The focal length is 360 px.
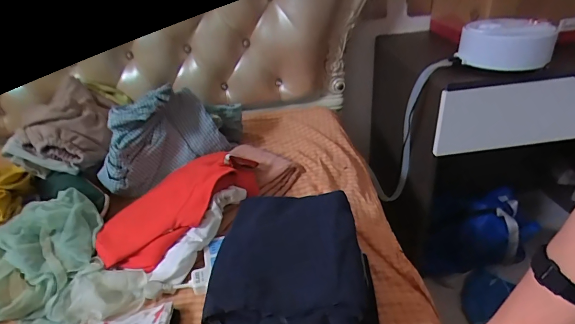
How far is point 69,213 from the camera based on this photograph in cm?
74.0

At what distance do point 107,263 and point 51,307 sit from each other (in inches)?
4.27

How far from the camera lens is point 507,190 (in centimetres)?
136.9

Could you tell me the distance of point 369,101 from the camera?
4.928ft

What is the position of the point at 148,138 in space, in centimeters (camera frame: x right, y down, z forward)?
(-33.4, -5.6, 85.7)

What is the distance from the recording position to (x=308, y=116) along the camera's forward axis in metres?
1.193

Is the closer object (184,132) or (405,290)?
(405,290)

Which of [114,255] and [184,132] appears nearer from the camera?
[114,255]

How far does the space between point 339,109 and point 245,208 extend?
0.787 metres

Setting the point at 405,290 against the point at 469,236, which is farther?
the point at 469,236

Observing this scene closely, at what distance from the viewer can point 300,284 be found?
0.477 m

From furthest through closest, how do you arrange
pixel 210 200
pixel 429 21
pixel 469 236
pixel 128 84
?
pixel 429 21 > pixel 469 236 > pixel 128 84 > pixel 210 200

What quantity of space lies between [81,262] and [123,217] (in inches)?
4.56

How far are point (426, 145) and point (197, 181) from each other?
0.638 m

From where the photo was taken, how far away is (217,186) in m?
0.739

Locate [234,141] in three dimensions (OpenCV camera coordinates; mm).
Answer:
(-157, -61, 1058)

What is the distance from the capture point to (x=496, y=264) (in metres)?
1.307

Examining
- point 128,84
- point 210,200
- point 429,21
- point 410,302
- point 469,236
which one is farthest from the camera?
point 429,21

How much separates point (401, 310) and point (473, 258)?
77.7 centimetres

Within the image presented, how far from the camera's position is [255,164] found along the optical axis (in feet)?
2.895

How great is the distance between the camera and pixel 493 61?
2.979 ft

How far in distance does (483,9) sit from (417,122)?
365mm

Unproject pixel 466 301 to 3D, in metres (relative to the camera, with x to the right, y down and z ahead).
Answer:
(0.627, 0.490, 1.265)
